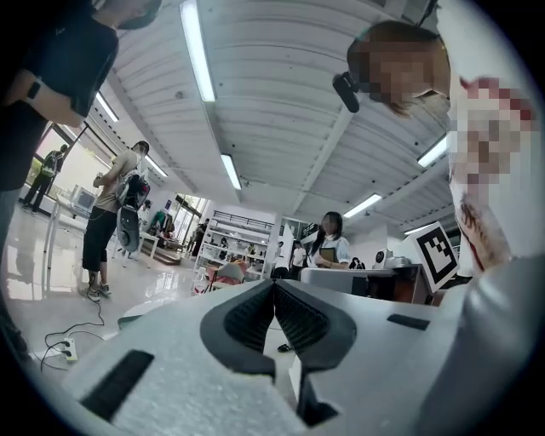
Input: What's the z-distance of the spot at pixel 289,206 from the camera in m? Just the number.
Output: 4.40
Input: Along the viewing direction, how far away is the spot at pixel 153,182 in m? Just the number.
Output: 4.05
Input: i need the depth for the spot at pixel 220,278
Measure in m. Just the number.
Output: 2.15
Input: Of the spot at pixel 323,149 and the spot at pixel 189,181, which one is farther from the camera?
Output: spot at pixel 189,181
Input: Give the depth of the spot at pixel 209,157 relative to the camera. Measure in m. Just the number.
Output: 2.79
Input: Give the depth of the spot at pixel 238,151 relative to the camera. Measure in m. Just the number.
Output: 2.48
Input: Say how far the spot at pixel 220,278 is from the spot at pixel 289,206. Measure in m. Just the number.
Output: 3.14
